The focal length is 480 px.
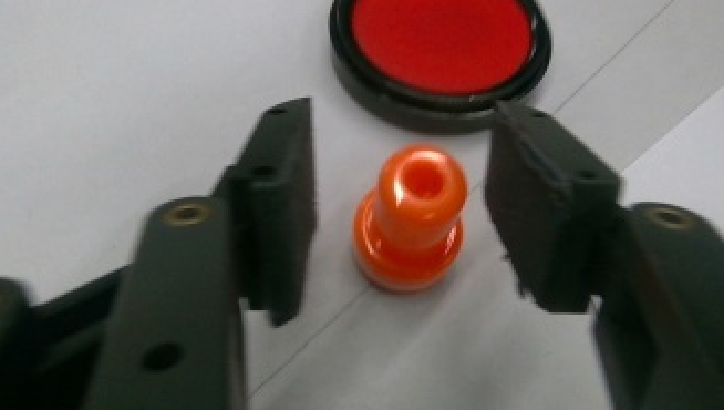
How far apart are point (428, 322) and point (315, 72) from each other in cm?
8.3

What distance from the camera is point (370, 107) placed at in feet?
0.467

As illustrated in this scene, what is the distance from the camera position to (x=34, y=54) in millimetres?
147

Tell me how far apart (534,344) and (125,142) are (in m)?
0.121

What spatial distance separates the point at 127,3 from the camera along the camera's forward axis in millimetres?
158

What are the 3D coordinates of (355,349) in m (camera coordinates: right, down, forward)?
(-0.001, 0.034, 0.114)

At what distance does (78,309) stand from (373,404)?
0.068 meters

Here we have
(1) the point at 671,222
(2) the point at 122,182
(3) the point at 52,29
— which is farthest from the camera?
(3) the point at 52,29

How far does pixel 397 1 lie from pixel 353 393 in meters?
0.114

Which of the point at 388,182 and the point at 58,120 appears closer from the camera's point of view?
the point at 388,182

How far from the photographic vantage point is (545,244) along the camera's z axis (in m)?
0.075

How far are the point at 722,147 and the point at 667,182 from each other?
0.026 m

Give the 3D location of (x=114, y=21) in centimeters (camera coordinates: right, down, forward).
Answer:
(-8.0, -6.0, 15.4)

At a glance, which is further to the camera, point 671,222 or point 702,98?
point 702,98

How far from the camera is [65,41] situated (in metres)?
0.150

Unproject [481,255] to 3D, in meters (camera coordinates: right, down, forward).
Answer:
(0.031, 0.013, 0.125)

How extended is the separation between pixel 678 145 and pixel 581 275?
0.319 ft

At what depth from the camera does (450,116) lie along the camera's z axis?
132 mm

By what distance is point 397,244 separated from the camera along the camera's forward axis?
107 millimetres

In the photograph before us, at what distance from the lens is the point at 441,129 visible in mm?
141

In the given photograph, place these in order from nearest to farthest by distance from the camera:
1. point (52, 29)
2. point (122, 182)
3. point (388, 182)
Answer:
point (388, 182) < point (122, 182) < point (52, 29)

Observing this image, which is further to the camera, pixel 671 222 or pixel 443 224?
pixel 443 224

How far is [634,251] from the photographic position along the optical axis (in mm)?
65
